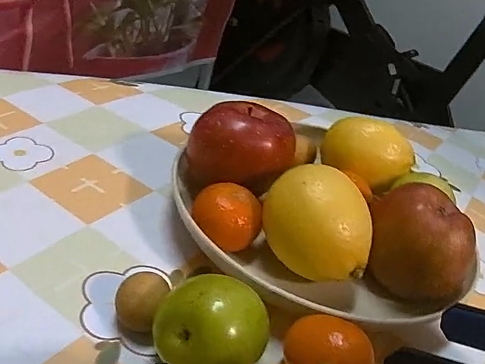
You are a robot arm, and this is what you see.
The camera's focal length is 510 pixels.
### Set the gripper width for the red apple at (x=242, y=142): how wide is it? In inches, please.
2.5 inches.

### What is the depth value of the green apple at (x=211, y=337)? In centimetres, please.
18.6 centimetres.

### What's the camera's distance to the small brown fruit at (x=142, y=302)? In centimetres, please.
21.1 centimetres.

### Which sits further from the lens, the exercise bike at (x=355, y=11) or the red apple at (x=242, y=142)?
The exercise bike.

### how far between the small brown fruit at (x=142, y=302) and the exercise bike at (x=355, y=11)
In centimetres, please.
117.7 centimetres.

